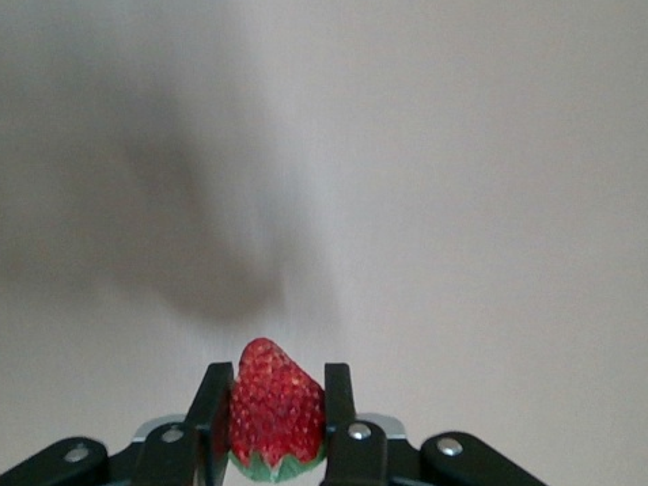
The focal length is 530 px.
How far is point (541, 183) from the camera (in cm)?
22.9
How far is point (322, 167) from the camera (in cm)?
20.7
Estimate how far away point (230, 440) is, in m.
0.134
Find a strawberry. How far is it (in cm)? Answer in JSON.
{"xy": [276, 402], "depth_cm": 13.4}
